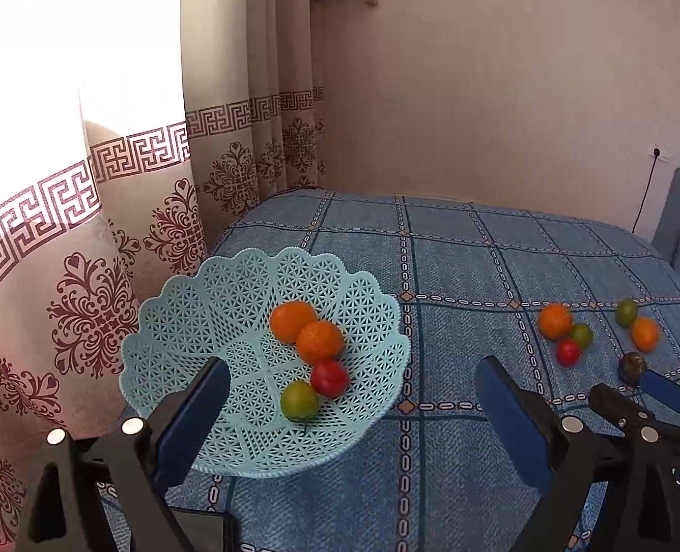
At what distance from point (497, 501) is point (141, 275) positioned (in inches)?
18.39

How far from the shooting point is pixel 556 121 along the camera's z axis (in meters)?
0.871

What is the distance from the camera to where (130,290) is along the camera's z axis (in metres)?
0.262

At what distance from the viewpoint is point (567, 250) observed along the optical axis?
0.409 m

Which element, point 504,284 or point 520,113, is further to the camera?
point 520,113

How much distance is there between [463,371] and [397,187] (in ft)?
3.281

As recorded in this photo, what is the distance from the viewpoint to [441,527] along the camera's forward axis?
5.65 inches

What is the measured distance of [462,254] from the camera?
0.387 meters

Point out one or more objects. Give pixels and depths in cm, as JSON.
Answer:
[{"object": "curtain", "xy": [98, 255], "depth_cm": 21.4}, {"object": "green tomato", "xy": [299, 400], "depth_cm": 20.2}, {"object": "basket", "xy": [190, 316], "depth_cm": 26.3}, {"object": "red tomato", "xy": [330, 377], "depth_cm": 21.6}]

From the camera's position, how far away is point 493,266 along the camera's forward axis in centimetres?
37.1

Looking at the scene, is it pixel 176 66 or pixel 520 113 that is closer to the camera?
pixel 176 66

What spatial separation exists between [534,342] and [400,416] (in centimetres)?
16.5

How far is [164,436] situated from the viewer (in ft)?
0.215

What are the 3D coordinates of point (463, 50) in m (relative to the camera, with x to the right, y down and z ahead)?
(0.418, -0.778, 0.812)

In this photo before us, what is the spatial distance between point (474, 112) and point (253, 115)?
2.639 ft

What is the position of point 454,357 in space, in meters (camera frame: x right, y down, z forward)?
(0.101, 0.073, 0.260)

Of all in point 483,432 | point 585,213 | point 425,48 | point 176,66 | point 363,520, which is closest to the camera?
point 363,520

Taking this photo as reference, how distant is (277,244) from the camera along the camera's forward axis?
0.399 metres
